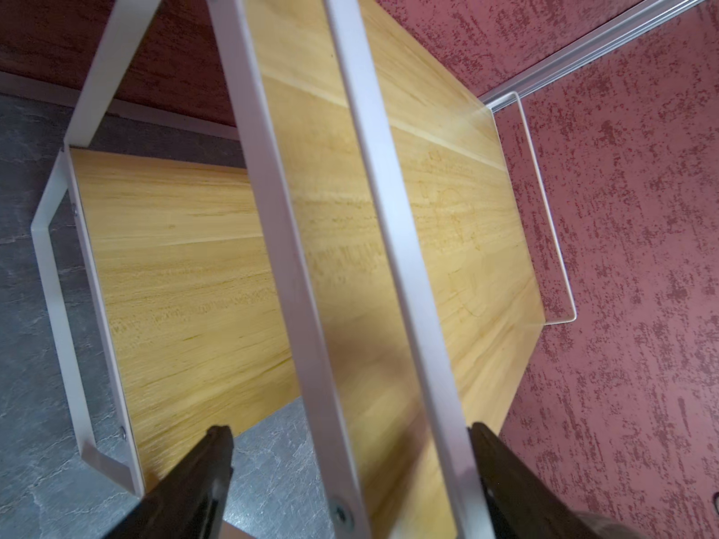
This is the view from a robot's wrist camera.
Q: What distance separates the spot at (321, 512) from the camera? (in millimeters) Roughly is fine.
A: 450
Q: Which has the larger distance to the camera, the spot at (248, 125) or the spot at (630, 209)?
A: spot at (630, 209)
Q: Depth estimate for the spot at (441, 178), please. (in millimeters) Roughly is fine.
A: 159
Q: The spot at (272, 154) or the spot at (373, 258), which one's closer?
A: spot at (272, 154)
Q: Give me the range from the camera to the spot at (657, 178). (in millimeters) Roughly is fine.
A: 528
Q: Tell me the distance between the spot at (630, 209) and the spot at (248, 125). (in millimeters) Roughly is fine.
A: 699
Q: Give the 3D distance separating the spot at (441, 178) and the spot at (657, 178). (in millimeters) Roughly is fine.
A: 597
